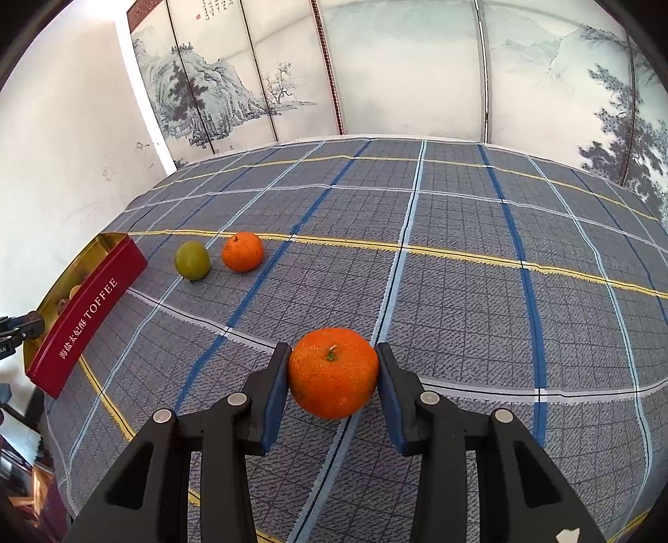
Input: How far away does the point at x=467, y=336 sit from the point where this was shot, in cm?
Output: 13.9 centimeters
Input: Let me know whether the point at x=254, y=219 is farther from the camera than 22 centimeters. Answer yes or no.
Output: Yes
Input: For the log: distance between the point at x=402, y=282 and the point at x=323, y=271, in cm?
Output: 6.1 centimeters
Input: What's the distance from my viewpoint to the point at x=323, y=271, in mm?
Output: 201 millimeters
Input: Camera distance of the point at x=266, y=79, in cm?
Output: 87.2 centimeters
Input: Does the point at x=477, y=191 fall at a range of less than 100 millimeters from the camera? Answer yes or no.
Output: No
